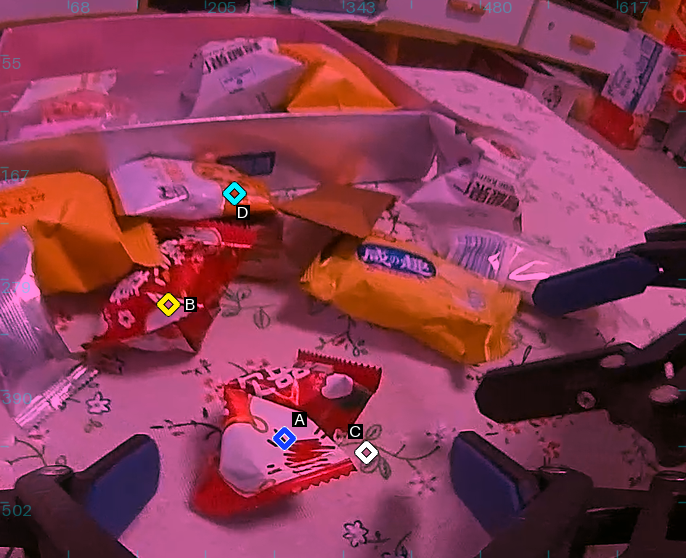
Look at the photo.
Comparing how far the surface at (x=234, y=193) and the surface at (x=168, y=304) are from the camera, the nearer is the surface at (x=168, y=304).
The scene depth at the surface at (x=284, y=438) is 14.6 cm.
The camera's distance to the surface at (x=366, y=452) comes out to 18.0 cm.
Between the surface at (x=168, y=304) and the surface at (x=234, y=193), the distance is 6.4 cm.
